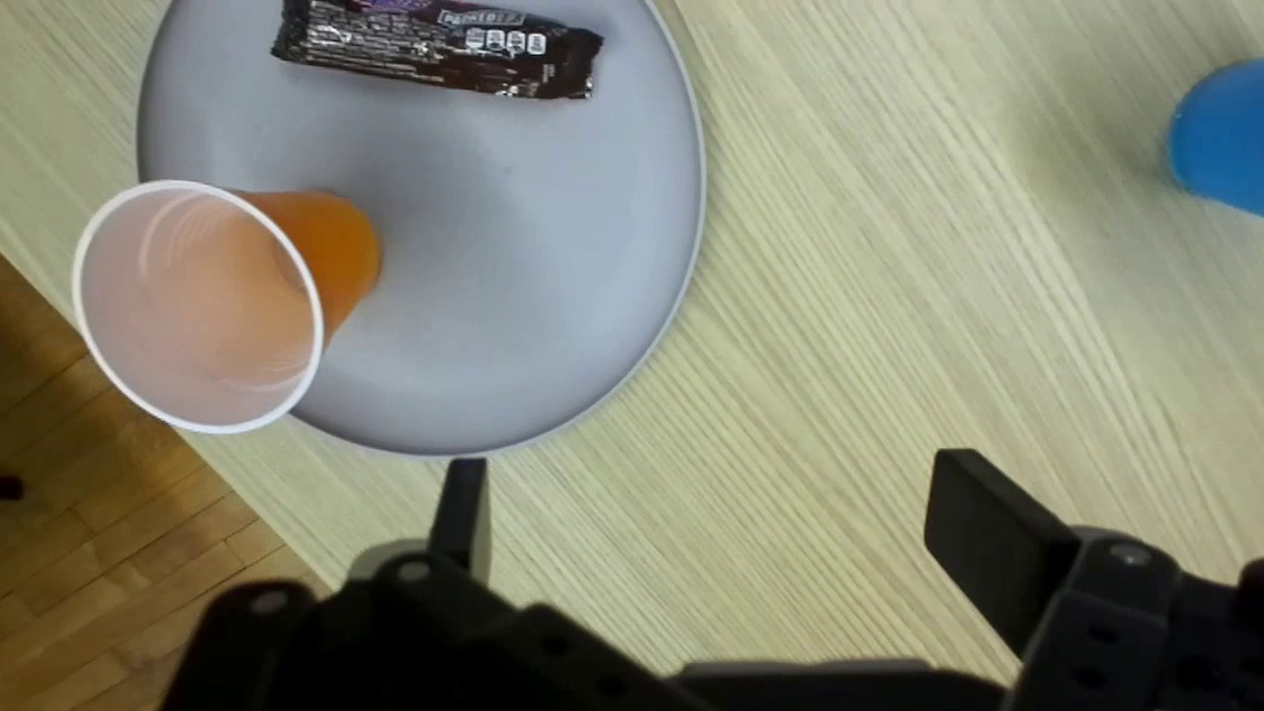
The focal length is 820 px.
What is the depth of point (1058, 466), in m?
0.400
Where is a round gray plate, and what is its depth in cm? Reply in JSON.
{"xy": [527, 281], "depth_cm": 39.7}
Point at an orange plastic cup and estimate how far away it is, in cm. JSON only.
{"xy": [225, 303], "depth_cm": 35.2}
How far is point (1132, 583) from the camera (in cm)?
11.2
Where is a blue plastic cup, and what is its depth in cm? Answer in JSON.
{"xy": [1224, 138], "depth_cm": 31.5}
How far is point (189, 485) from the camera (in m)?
1.442
